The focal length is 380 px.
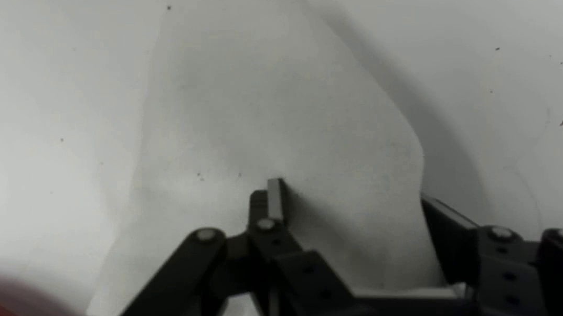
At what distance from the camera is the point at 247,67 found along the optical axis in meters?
0.170

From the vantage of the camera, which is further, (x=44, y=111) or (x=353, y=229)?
(x=44, y=111)

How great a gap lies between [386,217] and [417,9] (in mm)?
94

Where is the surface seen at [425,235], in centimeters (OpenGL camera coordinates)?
(5.0, -2.7, -13.5)

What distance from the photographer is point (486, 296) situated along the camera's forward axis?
8.4cm

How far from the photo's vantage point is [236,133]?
0.171 metres

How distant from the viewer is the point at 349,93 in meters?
0.154

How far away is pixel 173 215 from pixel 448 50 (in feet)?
0.469

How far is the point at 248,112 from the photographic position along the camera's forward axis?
0.170 m

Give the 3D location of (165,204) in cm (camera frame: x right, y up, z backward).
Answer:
(-5.5, -2.2, -18.1)

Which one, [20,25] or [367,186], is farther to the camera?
[20,25]

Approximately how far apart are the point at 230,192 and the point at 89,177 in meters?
0.079

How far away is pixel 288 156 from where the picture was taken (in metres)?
0.162

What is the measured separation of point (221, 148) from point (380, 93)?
72 mm

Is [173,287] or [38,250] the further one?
[38,250]

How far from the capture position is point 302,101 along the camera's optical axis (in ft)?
0.524

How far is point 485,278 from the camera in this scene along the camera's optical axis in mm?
90
